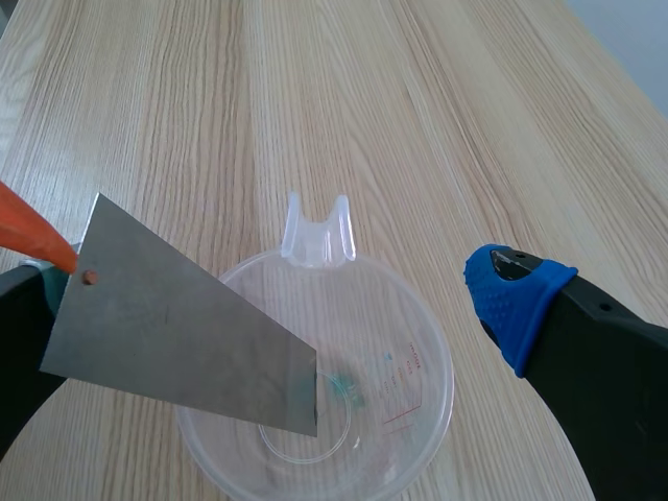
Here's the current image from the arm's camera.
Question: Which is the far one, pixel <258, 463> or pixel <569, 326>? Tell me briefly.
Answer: I'd go with pixel <258, 463>.

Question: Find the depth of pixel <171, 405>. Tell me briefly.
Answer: The camera is 0.212 meters from pixel <171, 405>.

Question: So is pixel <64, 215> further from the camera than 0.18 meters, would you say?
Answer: Yes.

